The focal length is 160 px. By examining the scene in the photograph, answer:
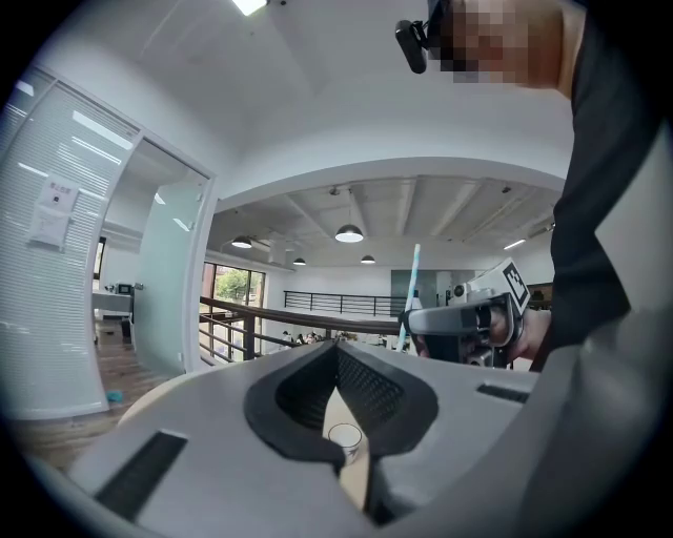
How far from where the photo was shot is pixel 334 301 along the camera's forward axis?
6.881 metres

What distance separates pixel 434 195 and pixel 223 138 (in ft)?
14.801

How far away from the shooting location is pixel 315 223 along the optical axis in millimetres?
4959

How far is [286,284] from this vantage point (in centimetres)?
749.0

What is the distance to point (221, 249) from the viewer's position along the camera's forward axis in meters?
4.015

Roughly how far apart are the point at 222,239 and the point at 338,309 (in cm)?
515.1

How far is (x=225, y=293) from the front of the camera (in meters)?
5.063

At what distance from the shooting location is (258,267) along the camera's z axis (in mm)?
5859

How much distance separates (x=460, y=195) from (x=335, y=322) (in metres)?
4.441

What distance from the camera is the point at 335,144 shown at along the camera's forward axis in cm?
116.3

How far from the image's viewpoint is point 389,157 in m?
0.994

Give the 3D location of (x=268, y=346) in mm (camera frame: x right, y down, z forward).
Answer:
(-3067, 3592, 6500)

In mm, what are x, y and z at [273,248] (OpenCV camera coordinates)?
(-1835, -568, 4502)

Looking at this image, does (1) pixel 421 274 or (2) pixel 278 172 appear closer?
(2) pixel 278 172

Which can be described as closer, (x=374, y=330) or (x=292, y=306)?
(x=374, y=330)

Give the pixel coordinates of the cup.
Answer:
(344, 435)

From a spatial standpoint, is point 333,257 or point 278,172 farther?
point 333,257

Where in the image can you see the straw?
(413, 276)

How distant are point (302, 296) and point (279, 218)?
3.849 m
